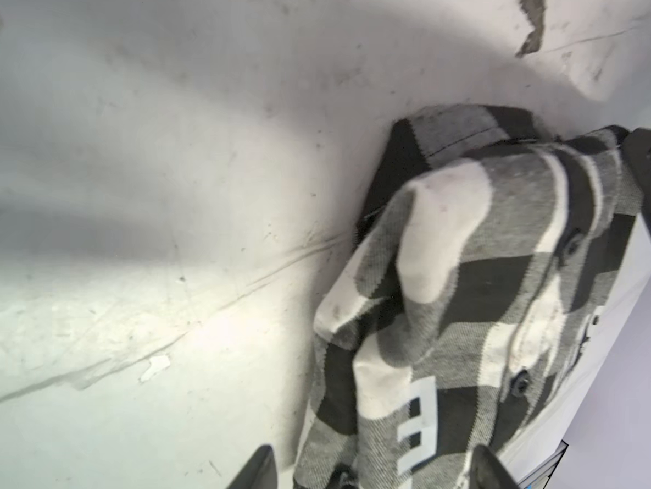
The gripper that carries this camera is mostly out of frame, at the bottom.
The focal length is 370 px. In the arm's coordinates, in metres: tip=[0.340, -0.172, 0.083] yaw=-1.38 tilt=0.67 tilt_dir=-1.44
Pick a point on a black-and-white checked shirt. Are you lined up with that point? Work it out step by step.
Black-and-white checked shirt: at (454, 317)
Spot straight below the gripper: (262, 324)
Error right in the image ≈ 0.056 m
Error up in the image ≈ 0.004 m
Image right, in the arm's axes = (cos(yaw), sin(yaw)) = (cos(-1.38), sin(-1.38)) = (0.190, -0.982)
Image up, in the arm's axes = (-sin(yaw), cos(yaw)) = (0.982, 0.190)
Move = error right × image right + error up × image up = 0.056 × (0.190, -0.982) + 0.004 × (0.982, 0.190) = (0.015, -0.054) m
New position = tip + move = (0.340, -0.172) + (0.015, -0.054) = (0.355, -0.226) m
Distance to move = √(0.015² + (-0.054)²) = 0.056 m
Lined up (within 0.02 m)? 0.056 ≥ 0.02, so no
